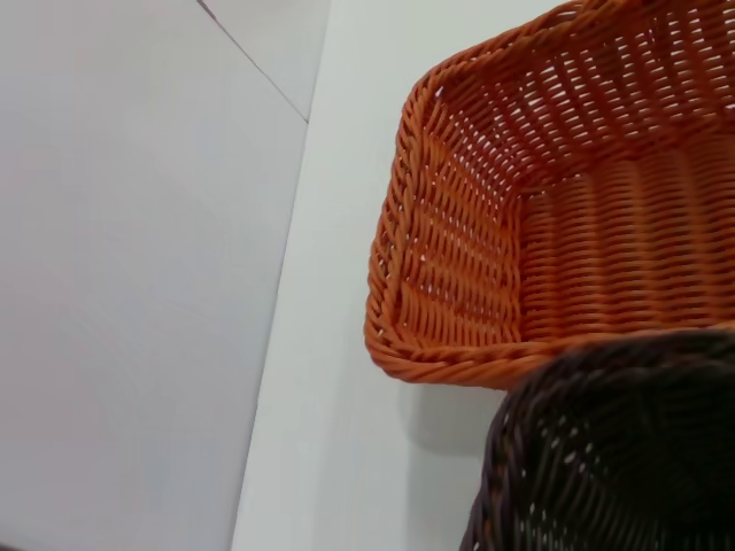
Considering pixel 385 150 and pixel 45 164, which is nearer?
pixel 45 164

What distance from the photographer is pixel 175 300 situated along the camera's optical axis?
488 millimetres

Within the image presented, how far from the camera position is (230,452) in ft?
1.67

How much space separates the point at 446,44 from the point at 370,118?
0.09m

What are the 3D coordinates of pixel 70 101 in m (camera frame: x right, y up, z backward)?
(-0.180, 0.110, -0.440)

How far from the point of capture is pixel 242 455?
1.705 feet

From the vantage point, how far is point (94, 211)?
44.3 cm

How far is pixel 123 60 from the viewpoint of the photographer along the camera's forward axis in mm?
482

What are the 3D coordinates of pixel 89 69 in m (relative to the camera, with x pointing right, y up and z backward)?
(-0.175, 0.135, -0.456)

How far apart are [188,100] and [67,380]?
232 millimetres

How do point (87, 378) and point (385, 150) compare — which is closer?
point (87, 378)

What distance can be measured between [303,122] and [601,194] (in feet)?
1.03

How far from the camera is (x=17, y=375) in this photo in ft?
1.26

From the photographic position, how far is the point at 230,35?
581 mm

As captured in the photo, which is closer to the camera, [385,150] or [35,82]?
[35,82]

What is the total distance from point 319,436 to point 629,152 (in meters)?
0.28

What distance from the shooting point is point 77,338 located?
0.42 meters
